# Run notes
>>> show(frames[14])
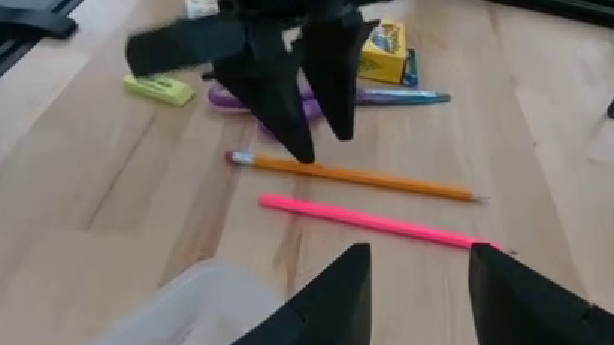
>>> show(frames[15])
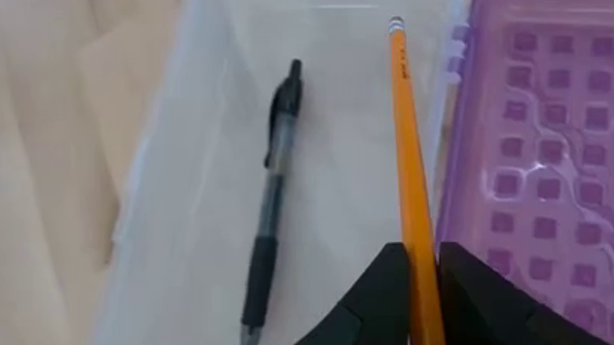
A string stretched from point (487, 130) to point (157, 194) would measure 6 inches.
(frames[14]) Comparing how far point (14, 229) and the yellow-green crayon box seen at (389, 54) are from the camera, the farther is the yellow-green crayon box seen at (389, 54).
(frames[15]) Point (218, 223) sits 10 inches from the camera.
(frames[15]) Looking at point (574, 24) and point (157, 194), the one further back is point (157, 194).
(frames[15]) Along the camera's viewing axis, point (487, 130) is 8 inches out.
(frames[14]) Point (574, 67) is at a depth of 20 inches.
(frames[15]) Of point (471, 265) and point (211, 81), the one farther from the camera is point (211, 81).
